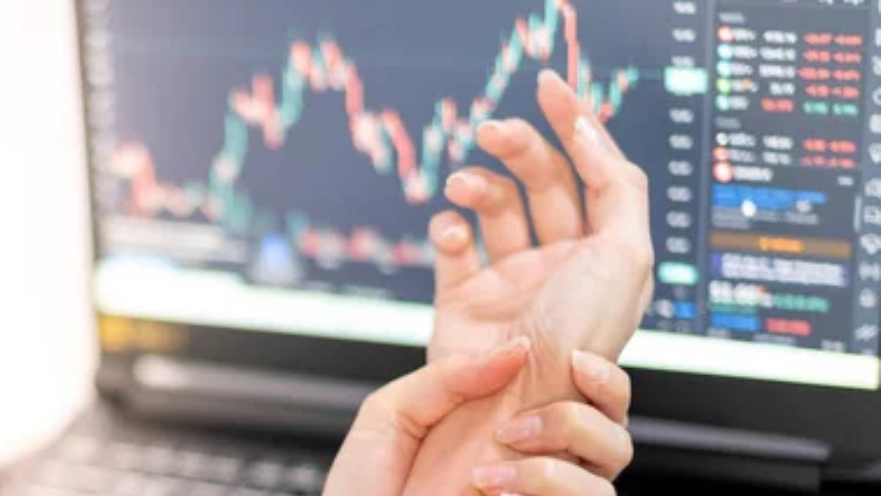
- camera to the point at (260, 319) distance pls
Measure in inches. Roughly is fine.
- 47 in
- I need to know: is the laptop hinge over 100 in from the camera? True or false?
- false
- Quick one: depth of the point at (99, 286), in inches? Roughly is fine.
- 48 in
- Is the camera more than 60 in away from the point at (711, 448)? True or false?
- false
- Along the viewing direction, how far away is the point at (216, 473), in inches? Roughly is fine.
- 46 in
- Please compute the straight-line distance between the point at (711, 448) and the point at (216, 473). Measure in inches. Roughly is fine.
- 8 in
